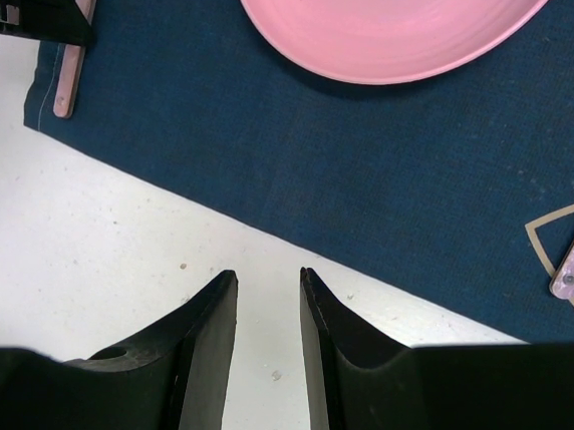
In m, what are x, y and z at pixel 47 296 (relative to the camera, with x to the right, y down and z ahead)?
(-0.216, 0.073, 0.350)

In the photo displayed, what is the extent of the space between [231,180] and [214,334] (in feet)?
0.64

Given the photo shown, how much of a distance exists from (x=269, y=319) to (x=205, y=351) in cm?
20.3

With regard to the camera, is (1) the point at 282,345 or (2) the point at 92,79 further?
(2) the point at 92,79

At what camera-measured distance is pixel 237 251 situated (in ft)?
0.95

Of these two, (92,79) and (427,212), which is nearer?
(427,212)

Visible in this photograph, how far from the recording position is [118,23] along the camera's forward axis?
301 millimetres

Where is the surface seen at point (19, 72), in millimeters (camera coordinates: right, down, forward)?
(-229, -122, 336)

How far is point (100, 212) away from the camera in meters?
0.32

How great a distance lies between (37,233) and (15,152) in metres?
0.07

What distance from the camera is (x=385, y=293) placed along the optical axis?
0.858ft

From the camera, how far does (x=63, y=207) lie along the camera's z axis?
335 mm

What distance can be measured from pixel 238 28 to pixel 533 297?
255 millimetres

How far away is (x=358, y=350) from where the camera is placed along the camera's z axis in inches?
2.88

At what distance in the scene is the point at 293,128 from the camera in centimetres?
26.8

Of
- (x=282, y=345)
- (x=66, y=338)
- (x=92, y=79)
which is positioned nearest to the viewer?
(x=282, y=345)

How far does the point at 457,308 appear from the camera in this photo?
0.25m

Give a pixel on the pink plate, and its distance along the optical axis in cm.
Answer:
(390,28), 24.1 cm
